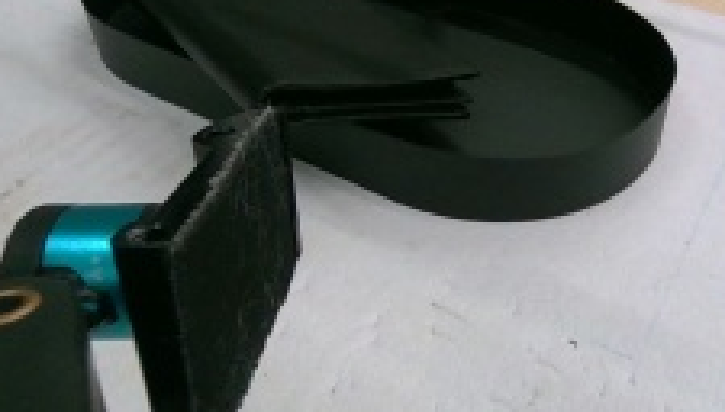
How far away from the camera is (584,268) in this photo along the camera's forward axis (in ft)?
0.77

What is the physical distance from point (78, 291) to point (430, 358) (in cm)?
14.4

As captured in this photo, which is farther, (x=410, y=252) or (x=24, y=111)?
(x=24, y=111)

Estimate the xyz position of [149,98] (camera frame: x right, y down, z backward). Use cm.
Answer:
(-9.4, -4.9, -33.1)

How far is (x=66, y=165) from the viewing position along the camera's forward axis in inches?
11.63

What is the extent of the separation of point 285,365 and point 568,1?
9.12 inches

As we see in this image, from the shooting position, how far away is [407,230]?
0.836 feet

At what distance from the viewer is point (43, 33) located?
38.3cm

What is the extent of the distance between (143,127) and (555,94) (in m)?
0.18

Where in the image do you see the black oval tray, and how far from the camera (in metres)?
[555,175], 0.240 metres

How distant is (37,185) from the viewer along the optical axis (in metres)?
0.29

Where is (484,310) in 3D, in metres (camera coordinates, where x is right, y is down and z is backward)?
(0.040, 0.034, -0.224)

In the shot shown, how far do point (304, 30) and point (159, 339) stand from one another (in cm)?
25.8

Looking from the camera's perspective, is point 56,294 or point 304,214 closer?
point 56,294

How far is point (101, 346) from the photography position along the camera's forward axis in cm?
22.5

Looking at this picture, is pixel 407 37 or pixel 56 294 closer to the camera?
pixel 56 294

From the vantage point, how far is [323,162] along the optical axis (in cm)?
28.0

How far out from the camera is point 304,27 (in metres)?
0.33
